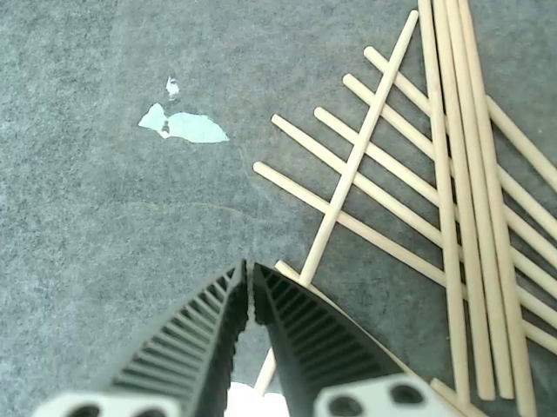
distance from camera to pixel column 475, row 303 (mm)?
I'd say 158 mm.
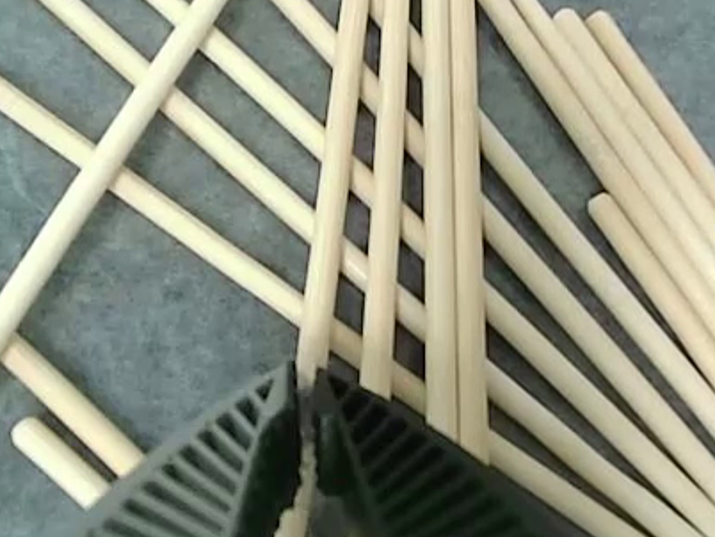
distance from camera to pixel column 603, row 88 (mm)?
I'd say 167 mm.
